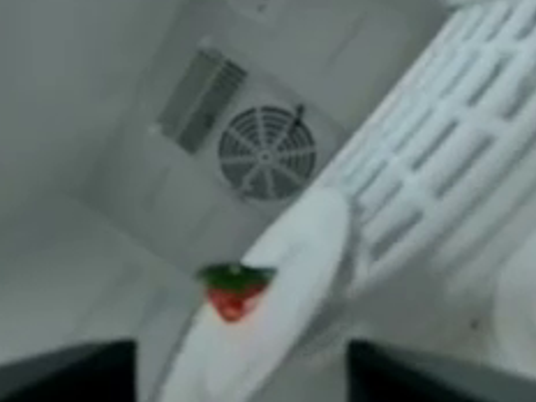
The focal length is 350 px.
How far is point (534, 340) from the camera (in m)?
0.20
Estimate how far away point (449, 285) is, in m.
0.29
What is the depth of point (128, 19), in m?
0.22
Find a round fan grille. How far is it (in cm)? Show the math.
Location: (264, 149)
Edges: (218, 153), (317, 153)
Size in pixels = 317 - 218 = 99 px
True size ≈ 8.2 cm
Depth = focal length * true size / size in pixels = 350 * 8.2 / 99 = 29.0 cm
